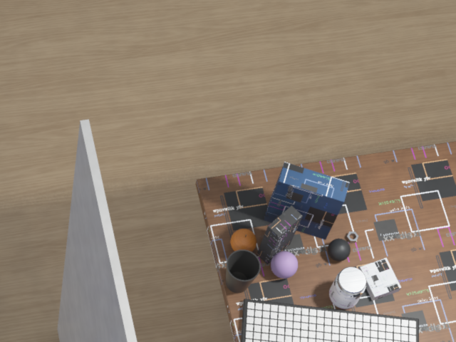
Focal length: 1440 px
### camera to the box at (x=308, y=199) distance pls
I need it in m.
3.45m.

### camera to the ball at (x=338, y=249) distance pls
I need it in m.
3.54m.

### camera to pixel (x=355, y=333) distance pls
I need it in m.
3.48m.

